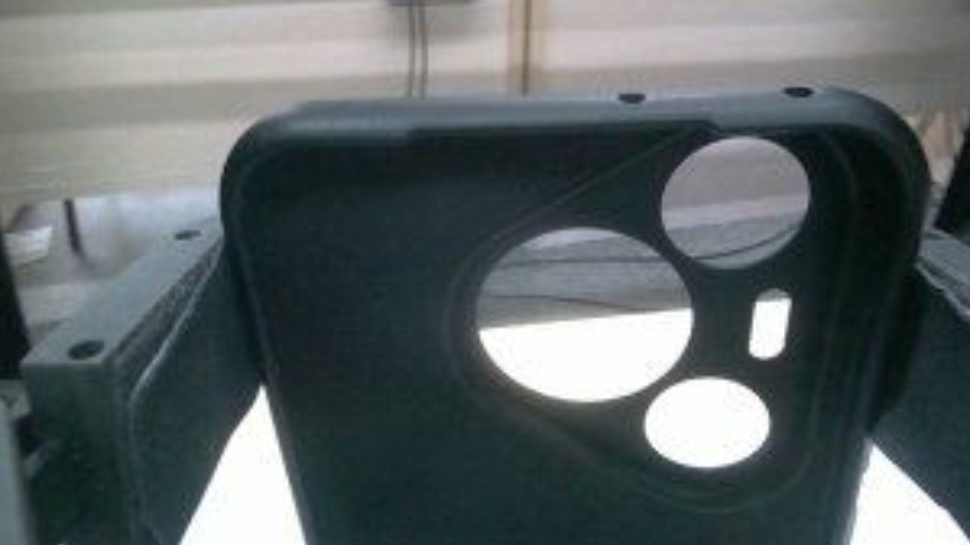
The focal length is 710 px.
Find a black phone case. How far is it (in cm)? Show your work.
Pixel: (478, 488)
Edge pixels: (259, 356), (888, 337)
Size in the image = sqrt((888 - 259)**2 + (356 - 337)**2) = 629 px
Real size ~ 7.5 cm
Distance from the camera = focal length * real size / size in the image = 710 * 7.5 / 629 = 8.5 cm
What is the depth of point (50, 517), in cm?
6.4
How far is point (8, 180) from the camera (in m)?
1.278
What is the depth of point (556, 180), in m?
0.079
